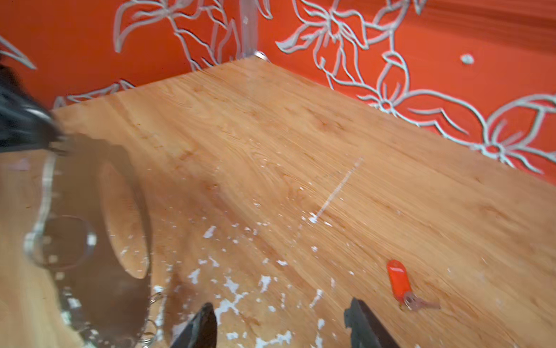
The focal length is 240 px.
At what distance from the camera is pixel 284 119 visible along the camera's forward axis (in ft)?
1.73

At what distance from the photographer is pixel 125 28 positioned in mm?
596

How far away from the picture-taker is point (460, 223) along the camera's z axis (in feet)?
1.09

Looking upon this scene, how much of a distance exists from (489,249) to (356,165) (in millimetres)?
211

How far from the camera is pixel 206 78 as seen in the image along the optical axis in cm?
67.8

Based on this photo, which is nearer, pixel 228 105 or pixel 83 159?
pixel 83 159

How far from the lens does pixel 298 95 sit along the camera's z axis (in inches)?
24.38

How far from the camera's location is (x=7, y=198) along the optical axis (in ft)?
1.12

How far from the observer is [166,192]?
36.1cm

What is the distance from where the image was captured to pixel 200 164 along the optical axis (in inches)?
16.07

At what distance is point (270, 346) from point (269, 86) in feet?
1.87

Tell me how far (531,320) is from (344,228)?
21.0cm

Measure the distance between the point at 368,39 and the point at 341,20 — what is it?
0.09 meters

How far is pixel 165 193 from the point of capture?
1.179 feet

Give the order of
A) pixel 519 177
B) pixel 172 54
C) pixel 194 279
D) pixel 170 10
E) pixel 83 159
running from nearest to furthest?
1. pixel 83 159
2. pixel 194 279
3. pixel 519 177
4. pixel 170 10
5. pixel 172 54

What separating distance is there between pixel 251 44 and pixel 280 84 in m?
0.27

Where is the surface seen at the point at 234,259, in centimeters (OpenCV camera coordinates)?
(-5.2, 9.6, 28.5)

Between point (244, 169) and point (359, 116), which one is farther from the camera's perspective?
point (359, 116)

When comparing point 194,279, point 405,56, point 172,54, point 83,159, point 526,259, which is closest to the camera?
point 83,159

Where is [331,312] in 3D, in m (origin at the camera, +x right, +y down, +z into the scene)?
(0.056, 0.135, 0.244)

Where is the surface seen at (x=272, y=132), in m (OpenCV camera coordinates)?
(-0.011, -0.079, 0.489)

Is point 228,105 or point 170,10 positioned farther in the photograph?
point 170,10

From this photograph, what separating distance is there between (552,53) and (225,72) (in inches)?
27.26
